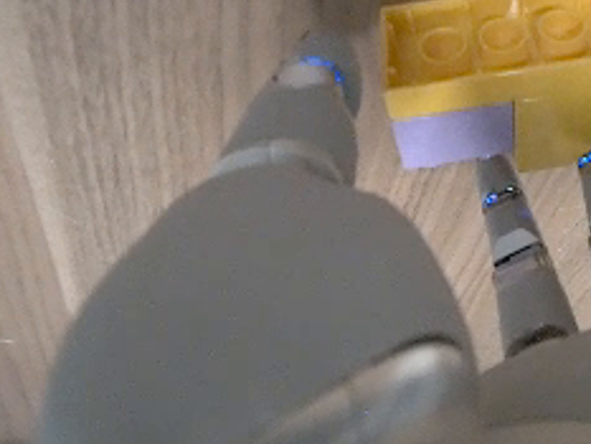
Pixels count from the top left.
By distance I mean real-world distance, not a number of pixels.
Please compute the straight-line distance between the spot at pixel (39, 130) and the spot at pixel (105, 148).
It's about 0.7 inches.

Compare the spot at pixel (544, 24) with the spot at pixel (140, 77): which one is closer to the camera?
Looks like the spot at pixel (544, 24).

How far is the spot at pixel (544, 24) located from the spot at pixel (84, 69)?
Looks like 5.0 inches.

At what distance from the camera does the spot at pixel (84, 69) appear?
It's 7.2 inches away.

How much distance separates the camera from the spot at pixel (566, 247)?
Its depth is about 9.5 inches.

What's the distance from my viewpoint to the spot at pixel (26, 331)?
About 12.2 inches from the camera.

